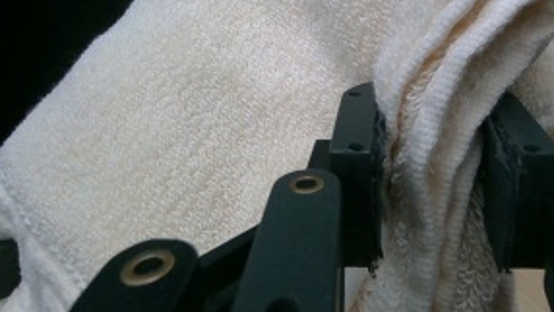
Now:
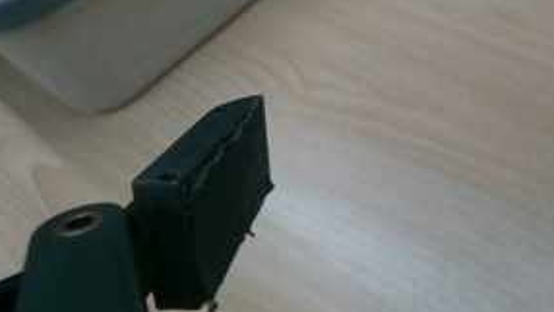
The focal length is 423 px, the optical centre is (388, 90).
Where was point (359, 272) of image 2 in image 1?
out of view
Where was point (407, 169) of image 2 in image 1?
out of view
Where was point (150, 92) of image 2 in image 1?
out of view
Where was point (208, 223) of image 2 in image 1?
on the gripper
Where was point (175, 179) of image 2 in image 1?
on the gripper
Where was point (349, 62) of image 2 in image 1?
out of view
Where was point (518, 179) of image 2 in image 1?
out of view
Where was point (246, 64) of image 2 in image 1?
out of view
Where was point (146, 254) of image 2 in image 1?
on the gripper
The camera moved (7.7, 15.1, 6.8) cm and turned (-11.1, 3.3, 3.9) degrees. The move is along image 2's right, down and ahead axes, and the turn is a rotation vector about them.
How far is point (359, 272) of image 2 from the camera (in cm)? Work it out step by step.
Same point in image 1: out of view, so can't triangulate
Depth by eye ≈ 17.6 cm
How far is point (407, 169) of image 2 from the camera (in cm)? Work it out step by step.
Same point in image 1: out of view, so can't triangulate
Depth by eye ≈ 20.4 cm
